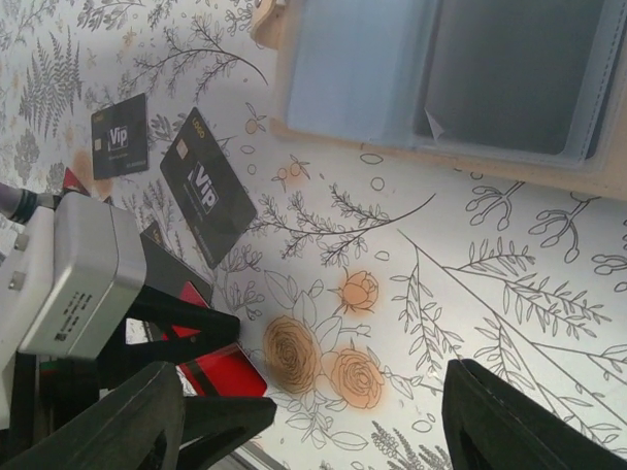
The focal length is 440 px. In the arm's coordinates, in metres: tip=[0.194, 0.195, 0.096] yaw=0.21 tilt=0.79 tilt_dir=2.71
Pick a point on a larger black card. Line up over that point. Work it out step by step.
Larger black card: pixel (209, 187)
Where the gripper would land: (475, 316)
Error right in the picture ≈ -0.155 m
Error up in the picture ≈ 0.059 m
Picture right, in the arm's axes = (cos(yaw), sin(yaw)) = (cos(0.21), sin(0.21)) = (0.978, 0.208)
Picture up, in the arm's axes = (-sin(yaw), cos(yaw)) = (-0.208, 0.978)
Move = error right × picture right + error up × picture up = -0.155 × (0.978, 0.208) + 0.059 × (-0.208, 0.978) = (-0.164, 0.025) m
New position = tip + move = (0.194, 0.195) + (-0.164, 0.025) = (0.030, 0.220) m
Length of the move = √((-0.164)² + 0.025²) = 0.166 m
Lined up already (within 0.02 m)? 0.166 ≥ 0.02, so no
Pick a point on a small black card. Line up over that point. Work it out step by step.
Small black card: pixel (118, 136)
Where the gripper would land: (475, 316)
Error right in the picture ≈ -0.264 m
Error up in the picture ≈ 0.103 m
Picture right, in the arm's axes = (cos(yaw), sin(yaw)) = (cos(0.21), sin(0.21)) = (0.978, 0.208)
Picture up, in the arm's axes = (-sin(yaw), cos(yaw)) = (-0.208, 0.978)
Move = error right × picture right + error up × picture up = -0.264 × (0.978, 0.208) + 0.103 × (-0.208, 0.978) = (-0.280, 0.046) m
New position = tip + move = (0.194, 0.195) + (-0.280, 0.046) = (-0.086, 0.241) m
Length of the move = √((-0.280)² + 0.046²) = 0.284 m
Lined up already (within 0.02 m)? 0.284 ≥ 0.02, so no
